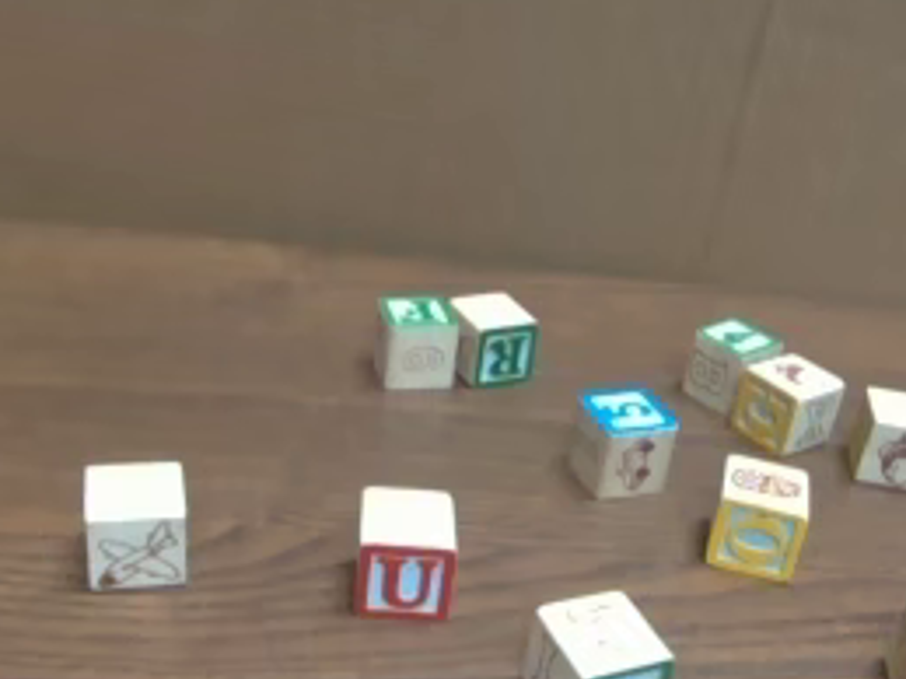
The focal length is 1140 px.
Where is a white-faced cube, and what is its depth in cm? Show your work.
Position in the image: (131, 495)
Endpoints: (131, 463), (139, 585)
Size in the image = sqrt((139 - 131)^2 + (585 - 463)^2) = 122 px
Actual size ≈ 3.9 cm
Depth = focal length * actual size / size in the image = 1140 * 3.9 / 122 = 36.4 cm
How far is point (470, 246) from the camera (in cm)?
62.8
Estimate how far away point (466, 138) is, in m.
0.598
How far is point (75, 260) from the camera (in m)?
0.568
